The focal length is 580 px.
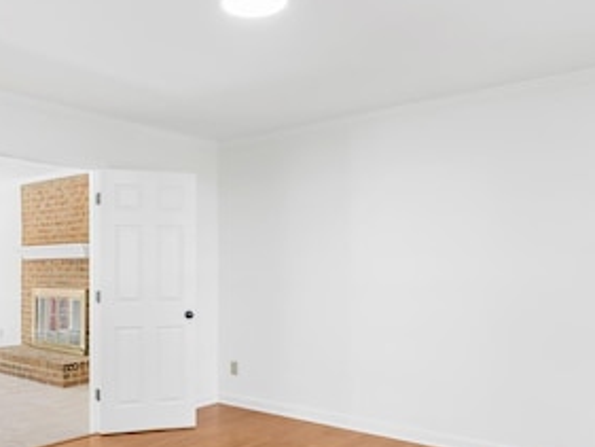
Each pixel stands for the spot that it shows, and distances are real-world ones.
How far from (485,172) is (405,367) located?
4.85ft

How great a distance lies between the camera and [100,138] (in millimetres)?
4466

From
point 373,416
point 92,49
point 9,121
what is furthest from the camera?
point 373,416

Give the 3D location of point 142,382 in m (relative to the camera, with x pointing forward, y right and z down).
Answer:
(4.37, -1.23, 1.26)

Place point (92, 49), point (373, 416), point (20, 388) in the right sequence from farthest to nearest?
point (20, 388)
point (373, 416)
point (92, 49)

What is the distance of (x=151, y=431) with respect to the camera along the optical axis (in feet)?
14.2

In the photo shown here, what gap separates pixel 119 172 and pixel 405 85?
2155mm

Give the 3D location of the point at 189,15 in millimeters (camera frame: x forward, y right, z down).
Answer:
(2778, -520, -949)

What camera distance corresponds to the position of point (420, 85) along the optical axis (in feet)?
13.2

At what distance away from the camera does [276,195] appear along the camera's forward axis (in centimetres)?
518

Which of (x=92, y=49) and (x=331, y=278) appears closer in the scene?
(x=92, y=49)

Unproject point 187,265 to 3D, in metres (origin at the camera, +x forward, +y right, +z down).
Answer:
(4.68, -0.92, 0.36)

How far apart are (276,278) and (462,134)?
189 centimetres

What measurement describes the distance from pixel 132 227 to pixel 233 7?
226cm

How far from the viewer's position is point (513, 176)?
13.4ft

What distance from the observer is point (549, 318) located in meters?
3.88

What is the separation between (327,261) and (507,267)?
4.52ft

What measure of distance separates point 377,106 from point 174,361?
98.0 inches

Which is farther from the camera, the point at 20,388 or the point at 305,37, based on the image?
the point at 20,388

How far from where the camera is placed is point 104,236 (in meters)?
4.36

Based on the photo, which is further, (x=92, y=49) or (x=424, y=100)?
(x=424, y=100)

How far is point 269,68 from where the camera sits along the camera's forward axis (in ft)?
11.7

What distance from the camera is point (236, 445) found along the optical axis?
4027 mm
